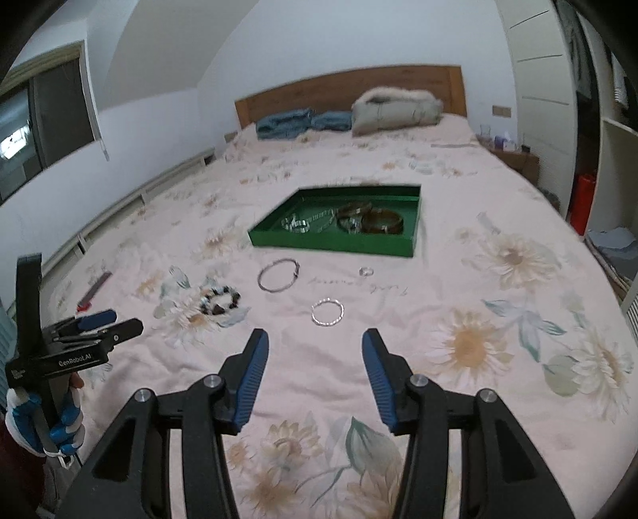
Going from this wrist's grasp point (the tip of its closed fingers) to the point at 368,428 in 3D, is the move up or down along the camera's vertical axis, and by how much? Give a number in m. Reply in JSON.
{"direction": "down", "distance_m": 0.098}

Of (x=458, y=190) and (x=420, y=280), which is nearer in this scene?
(x=420, y=280)

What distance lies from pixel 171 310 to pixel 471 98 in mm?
2031

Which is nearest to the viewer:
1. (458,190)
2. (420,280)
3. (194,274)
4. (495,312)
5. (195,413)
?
(195,413)

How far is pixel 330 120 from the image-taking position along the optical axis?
4.449 feet

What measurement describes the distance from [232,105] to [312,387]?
234.8 cm

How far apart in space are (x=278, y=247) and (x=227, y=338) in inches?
7.83

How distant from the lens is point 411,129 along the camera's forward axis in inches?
43.30

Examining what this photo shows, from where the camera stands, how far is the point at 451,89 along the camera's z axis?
115.4 centimetres

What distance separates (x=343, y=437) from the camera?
0.171m

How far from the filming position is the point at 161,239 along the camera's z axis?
0.620 meters

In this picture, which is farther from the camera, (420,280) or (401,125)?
(401,125)

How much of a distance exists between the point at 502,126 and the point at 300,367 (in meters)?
2.057

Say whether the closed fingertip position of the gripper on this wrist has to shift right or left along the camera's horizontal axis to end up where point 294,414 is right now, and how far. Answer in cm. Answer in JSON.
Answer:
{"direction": "left", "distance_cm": 2.1}

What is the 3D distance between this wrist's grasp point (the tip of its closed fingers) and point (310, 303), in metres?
0.178

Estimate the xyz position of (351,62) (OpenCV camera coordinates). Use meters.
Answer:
(0.254, -1.500, 1.294)

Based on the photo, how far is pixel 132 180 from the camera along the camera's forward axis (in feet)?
4.597

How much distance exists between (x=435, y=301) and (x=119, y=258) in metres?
0.868

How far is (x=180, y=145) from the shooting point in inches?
69.49

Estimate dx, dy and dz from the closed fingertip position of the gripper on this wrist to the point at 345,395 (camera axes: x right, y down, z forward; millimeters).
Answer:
(26, 79, 74)

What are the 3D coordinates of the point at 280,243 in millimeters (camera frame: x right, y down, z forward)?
(-62, -45, 426)

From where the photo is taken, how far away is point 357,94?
56.13 inches

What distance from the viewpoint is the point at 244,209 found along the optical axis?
2.054 ft

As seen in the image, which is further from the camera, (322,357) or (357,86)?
(357,86)

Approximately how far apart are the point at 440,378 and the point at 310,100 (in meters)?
1.953

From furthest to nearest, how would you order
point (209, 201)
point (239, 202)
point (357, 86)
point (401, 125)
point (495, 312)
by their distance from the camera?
point (357, 86), point (401, 125), point (209, 201), point (239, 202), point (495, 312)

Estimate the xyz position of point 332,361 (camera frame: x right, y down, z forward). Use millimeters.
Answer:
(16, 93, 236)
